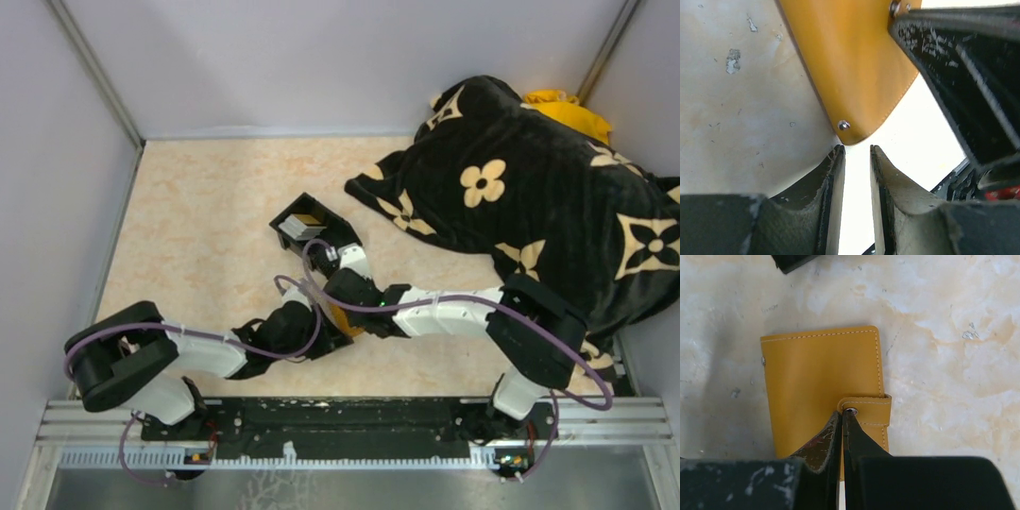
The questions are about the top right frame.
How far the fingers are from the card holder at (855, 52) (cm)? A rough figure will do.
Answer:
6 cm.
